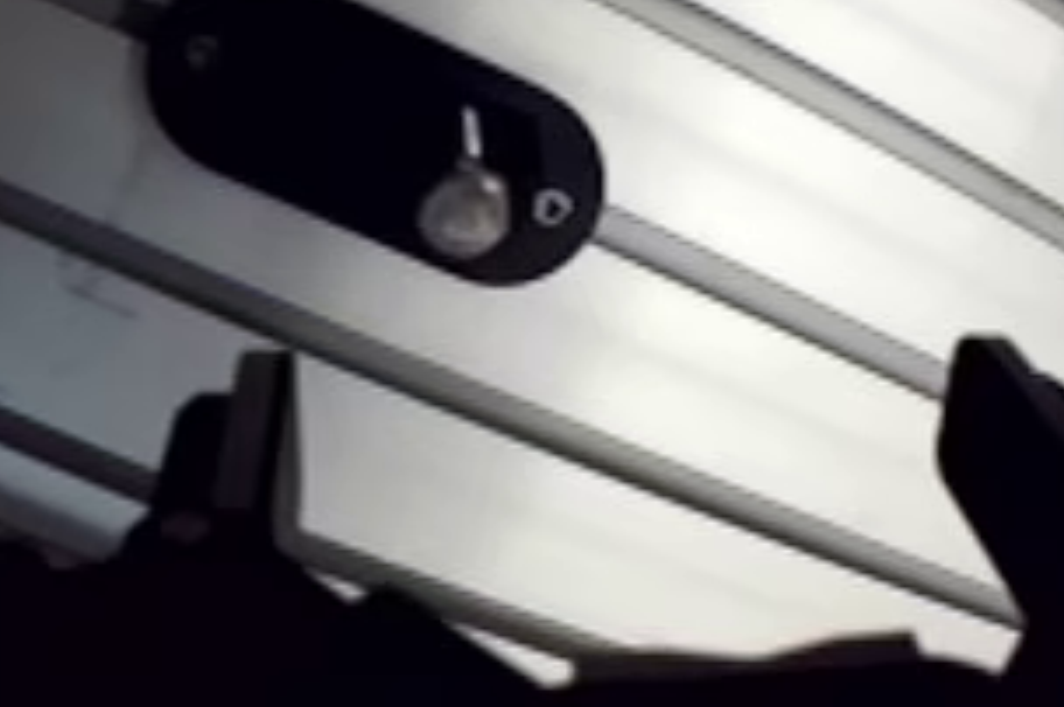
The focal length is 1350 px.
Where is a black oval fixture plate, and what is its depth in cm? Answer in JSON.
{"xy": [313, 96], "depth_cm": 28.0}
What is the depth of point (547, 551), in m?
0.321
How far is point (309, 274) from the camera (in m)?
0.301
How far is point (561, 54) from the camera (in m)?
0.296
